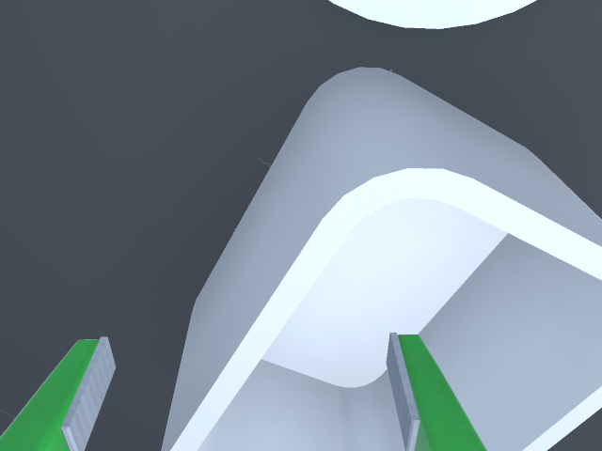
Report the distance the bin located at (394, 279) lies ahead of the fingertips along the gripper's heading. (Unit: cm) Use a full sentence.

The gripper's remaining advance to be level with the bin located at (394, 279) is 3.9 centimetres.

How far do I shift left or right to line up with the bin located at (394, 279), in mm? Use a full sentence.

The lateral offset of the bin located at (394, 279) from the gripper fingertips is 43 millimetres to the right.

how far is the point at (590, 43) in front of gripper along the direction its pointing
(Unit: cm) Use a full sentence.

The axial distance from the jaws to the point at (590, 43) is 4.2 centimetres.

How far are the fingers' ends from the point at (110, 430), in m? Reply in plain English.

Straight-line range from the fingertips to the point at (110, 430): 0.114 metres.

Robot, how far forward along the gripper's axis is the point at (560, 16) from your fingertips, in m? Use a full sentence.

Only counting the approach direction, the point at (560, 16) is forward of the fingertip plane by 0.042 metres.

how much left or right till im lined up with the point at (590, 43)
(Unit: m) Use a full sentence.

Taken left-right from the claw, the point at (590, 43) is located 0.086 metres to the right.

